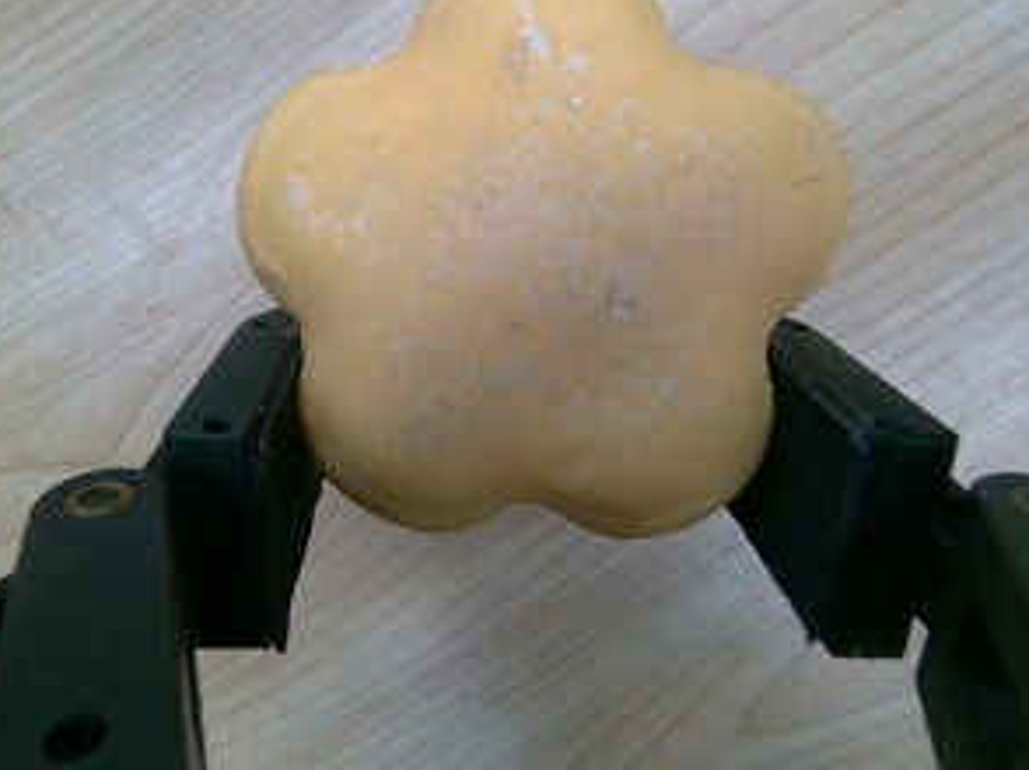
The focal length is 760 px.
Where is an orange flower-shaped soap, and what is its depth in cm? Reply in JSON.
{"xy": [547, 201], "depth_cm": 7.2}
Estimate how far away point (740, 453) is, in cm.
7.9
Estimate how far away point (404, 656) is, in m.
0.157
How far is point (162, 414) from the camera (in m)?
0.151
